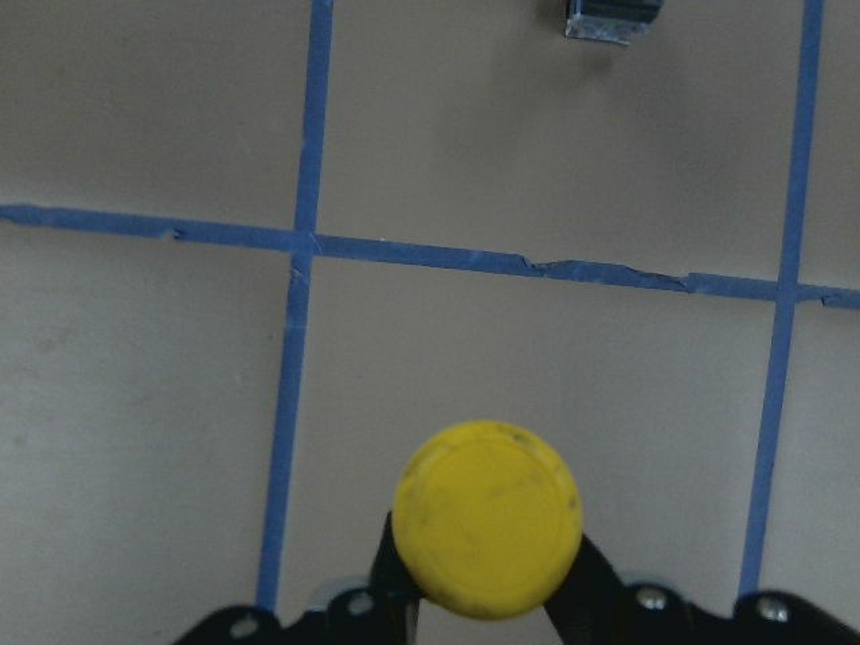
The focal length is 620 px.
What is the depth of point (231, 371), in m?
0.291
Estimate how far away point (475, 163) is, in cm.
29.4
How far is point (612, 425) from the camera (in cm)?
30.6
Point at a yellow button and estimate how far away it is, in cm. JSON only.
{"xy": [488, 509], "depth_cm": 12.7}
